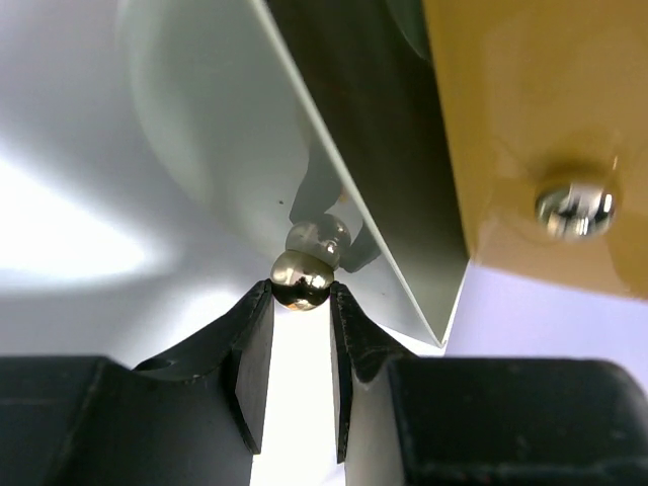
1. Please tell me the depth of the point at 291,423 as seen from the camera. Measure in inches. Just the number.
11.7
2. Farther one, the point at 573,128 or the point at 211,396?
point at 573,128
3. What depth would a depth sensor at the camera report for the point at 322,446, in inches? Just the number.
14.1
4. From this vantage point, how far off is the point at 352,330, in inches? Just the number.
3.8
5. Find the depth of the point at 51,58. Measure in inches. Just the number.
4.6
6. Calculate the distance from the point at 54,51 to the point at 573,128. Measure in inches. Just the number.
6.0
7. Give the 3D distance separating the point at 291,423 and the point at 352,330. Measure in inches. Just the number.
9.1
